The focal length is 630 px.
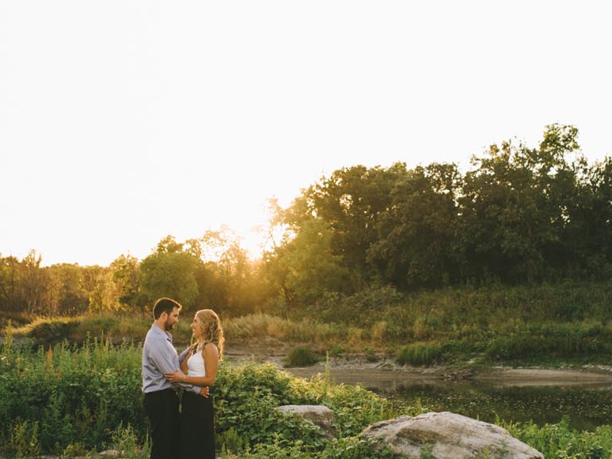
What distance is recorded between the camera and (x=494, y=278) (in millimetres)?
46549

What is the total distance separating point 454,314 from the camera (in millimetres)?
38694

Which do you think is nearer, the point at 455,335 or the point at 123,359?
the point at 123,359

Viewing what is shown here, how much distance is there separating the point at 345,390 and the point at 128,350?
196 inches

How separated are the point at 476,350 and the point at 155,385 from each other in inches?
1080

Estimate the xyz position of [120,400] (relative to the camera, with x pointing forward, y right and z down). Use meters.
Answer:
(11.63, -3.18, 2.95)

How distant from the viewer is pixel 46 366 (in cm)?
1243

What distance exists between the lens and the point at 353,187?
60390 mm

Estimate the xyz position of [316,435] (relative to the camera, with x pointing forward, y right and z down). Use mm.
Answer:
(11189, 215, 3512)

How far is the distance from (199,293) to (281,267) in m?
7.53

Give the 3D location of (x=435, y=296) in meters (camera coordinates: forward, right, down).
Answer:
(45.35, 9.38, 4.79)

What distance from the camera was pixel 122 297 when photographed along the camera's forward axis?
63.0 metres

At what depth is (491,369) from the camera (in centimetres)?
2970

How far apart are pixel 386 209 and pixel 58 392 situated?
4853 cm

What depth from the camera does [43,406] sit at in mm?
11343

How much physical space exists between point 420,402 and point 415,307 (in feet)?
78.7

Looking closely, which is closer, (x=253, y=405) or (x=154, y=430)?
(x=154, y=430)

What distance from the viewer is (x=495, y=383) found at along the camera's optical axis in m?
26.1

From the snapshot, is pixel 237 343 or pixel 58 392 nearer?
pixel 58 392

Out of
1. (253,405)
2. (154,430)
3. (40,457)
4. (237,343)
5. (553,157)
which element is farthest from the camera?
(553,157)

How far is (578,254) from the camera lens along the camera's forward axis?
47.4 meters

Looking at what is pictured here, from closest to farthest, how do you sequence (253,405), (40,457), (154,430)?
(154,430)
(40,457)
(253,405)

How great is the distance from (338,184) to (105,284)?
30213mm
